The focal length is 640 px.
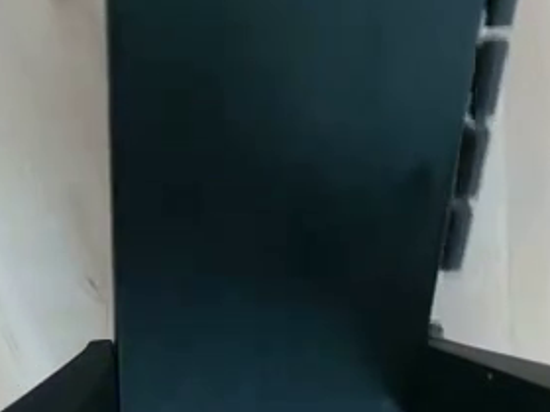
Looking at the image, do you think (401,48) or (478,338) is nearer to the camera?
(401,48)

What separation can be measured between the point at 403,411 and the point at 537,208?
0.286 feet

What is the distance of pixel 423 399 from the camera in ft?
0.334

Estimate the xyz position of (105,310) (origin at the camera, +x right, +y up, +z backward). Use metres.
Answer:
(-0.046, -0.028, -0.167)

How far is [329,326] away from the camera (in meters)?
0.099

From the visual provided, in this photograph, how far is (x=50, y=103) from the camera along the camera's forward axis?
0.145 m

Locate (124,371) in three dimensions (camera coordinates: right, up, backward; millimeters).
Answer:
(-24, -26, -96)

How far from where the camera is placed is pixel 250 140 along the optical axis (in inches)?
3.54

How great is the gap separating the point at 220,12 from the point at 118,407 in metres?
0.061

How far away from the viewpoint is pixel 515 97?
160 mm

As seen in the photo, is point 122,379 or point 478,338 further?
point 478,338

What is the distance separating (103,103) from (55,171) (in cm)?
2.1

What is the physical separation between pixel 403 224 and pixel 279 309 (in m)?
0.022

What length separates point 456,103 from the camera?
3.65 inches

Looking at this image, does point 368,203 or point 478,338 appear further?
point 478,338

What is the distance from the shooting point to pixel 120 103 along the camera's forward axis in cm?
8.7

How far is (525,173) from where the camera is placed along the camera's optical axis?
0.549 feet

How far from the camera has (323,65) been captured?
89 mm

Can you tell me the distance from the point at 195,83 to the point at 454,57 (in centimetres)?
3.5

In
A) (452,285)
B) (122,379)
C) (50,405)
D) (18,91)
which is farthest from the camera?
(452,285)

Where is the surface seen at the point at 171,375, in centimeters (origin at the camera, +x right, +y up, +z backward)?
(-1.6, -2.7, -9.7)

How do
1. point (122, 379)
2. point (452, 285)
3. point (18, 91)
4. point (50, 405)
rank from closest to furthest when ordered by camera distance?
point (50, 405) < point (122, 379) < point (18, 91) < point (452, 285)
